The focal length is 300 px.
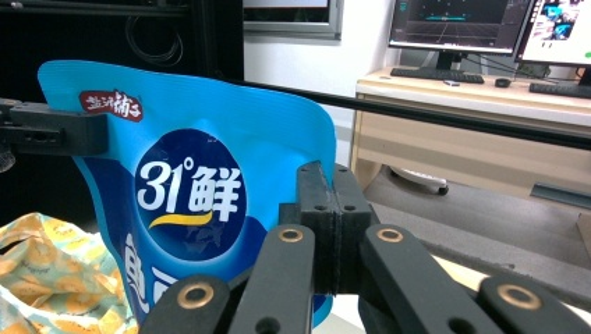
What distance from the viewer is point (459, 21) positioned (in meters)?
1.48

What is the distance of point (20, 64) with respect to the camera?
41.62 inches

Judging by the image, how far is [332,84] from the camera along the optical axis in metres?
1.52

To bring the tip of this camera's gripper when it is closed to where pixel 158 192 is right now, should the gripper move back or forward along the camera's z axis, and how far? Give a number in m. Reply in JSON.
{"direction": "forward", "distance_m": 0.063}

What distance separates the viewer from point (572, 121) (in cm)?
106.9

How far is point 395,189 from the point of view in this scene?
77.01 inches

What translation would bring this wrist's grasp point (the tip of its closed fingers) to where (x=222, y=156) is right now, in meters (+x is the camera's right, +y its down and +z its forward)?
(-0.045, -0.012, 0.039)

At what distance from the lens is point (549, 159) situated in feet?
3.89

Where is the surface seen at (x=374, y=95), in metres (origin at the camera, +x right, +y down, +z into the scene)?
(0.372, -0.336, 1.418)

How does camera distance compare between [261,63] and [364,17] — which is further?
[261,63]

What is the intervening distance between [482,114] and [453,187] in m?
0.90

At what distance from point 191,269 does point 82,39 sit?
139.9cm

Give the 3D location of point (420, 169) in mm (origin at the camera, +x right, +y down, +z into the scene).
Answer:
(615, 11, 1482)

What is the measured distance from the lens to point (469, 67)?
6.030ft

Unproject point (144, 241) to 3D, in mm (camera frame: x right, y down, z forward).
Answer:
(-91, 45, 183)

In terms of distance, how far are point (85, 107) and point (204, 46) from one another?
1.42 meters

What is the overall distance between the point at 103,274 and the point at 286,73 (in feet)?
4.65

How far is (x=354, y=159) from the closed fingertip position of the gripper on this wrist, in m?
1.55

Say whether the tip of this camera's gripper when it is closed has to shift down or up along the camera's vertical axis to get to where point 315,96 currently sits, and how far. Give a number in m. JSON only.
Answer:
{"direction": "up", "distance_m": 0.299}

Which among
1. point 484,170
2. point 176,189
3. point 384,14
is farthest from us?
point 384,14

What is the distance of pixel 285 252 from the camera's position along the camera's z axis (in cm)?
6.4

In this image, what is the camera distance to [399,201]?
1835mm

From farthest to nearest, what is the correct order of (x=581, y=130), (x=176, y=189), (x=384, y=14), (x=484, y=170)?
(x=384, y=14) → (x=484, y=170) → (x=581, y=130) → (x=176, y=189)

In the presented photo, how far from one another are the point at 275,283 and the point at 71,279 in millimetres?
490

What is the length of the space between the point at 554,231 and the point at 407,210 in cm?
74.8

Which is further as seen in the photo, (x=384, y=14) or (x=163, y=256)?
(x=384, y=14)

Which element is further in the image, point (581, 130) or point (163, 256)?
point (581, 130)
